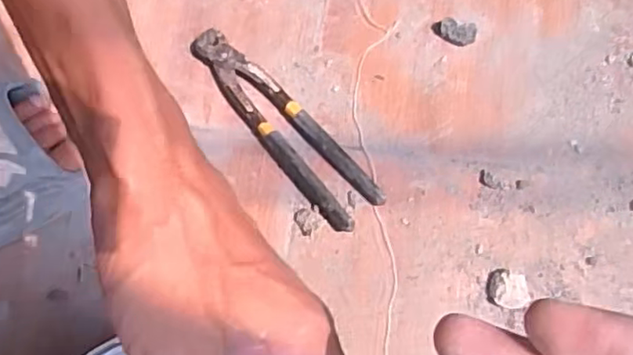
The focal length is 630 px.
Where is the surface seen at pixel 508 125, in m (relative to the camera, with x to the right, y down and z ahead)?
(0.175, -0.048, 0.574)

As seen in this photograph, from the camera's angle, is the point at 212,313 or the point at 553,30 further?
the point at 553,30

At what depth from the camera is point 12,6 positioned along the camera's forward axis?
0.224m

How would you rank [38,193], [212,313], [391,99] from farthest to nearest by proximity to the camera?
[391,99], [38,193], [212,313]

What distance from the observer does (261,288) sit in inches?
8.74

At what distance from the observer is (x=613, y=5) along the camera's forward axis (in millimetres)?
601

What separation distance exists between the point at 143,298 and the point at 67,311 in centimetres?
36.2

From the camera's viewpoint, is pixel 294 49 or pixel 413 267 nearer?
pixel 413 267

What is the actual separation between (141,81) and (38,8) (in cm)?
4.4

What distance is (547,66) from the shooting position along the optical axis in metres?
0.587

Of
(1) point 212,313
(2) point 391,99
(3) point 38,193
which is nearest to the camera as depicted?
(1) point 212,313

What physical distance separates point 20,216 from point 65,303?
0.081 meters

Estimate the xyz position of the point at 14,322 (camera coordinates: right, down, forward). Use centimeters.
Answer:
(-25.2, 12.1, 52.3)

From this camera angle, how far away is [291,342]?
228 millimetres

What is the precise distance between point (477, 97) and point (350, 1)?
0.503ft

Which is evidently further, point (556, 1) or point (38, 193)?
point (556, 1)

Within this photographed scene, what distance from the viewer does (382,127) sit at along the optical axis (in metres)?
0.574

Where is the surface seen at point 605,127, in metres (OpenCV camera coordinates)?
(0.261, -0.046, 0.567)

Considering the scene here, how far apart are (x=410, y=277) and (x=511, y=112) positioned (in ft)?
0.593

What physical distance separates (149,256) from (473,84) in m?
0.443

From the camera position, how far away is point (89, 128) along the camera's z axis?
21.6cm

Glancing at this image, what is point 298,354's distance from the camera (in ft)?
0.755

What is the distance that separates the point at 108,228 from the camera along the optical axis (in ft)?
0.700
